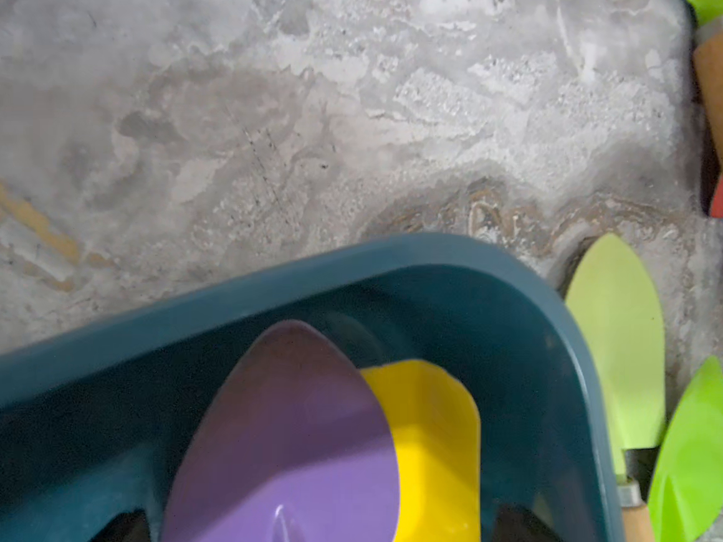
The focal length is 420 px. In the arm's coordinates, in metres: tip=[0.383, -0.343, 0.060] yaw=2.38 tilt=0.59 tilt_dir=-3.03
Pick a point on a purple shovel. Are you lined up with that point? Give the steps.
Purple shovel: pixel (280, 521)
Going straight down, the gripper lands at: (297, 491)
Gap right in the picture ≈ -0.004 m
Gap up in the picture ≈ -0.008 m
Picture right, in the arm's axes = (cos(yaw), sin(yaw)) = (cos(2.38), sin(2.38)) = (-0.724, 0.690)
Picture up, in the arm's axes = (-sin(yaw), cos(yaw)) = (-0.690, -0.724)
Move = gap right * picture right + gap up * picture up = -0.004 * (-0.724, 0.690) + (-0.008) * (-0.690, -0.724) = (0.008, 0.003) m
Goal = tip + move = (0.383, -0.343) + (0.008, 0.003) = (0.391, -0.340) m
Length of the move = sqrt(0.008^2 + 0.003^2) = 0.009 m
Lined up (within 0.02 m)? 0.009 < 0.02, so yes
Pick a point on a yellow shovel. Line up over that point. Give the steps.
Yellow shovel: pixel (429, 407)
Going straight down, the gripper lands at: (297, 491)
Gap right in the picture ≈ 0.034 m
Gap up in the picture ≈ 0.019 m
Picture right, in the arm's axes = (cos(yaw), sin(yaw)) = (cos(2.38), sin(2.38)) = (-0.724, 0.690)
Picture up, in the arm's axes = (-sin(yaw), cos(yaw)) = (-0.690, -0.724)
Move = gap right * picture right + gap up * picture up = 0.034 * (-0.724, 0.690) + 0.019 * (-0.690, -0.724) = (-0.038, 0.010) m
Goal = tip + move = (0.383, -0.343) + (-0.038, 0.010) = (0.345, -0.333) m
Length of the move = sqrt((-0.038)^2 + 0.010^2) = 0.039 m
Lined up before moving (within 0.02 m)? 0.039 >= 0.02, so no
